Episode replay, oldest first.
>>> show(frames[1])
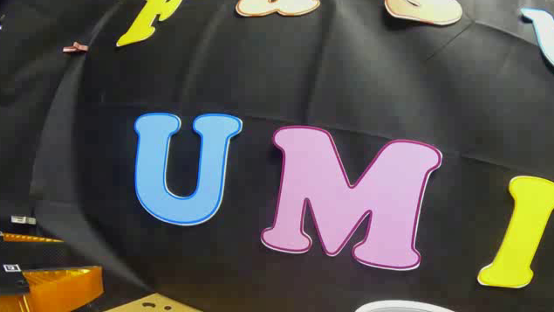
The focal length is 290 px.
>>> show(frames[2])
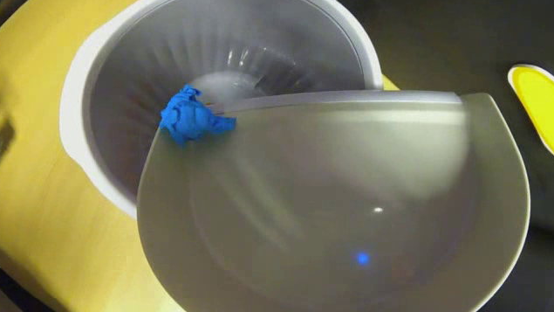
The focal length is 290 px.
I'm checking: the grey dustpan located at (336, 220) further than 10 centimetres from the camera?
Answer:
yes
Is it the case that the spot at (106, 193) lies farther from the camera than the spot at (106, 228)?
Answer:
no
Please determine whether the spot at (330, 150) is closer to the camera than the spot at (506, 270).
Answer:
no
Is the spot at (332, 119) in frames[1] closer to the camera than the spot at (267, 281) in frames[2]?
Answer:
no
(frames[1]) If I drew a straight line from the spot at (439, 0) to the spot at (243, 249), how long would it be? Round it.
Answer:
87 centimetres
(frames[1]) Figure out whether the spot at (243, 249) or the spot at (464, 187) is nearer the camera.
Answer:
the spot at (464, 187)
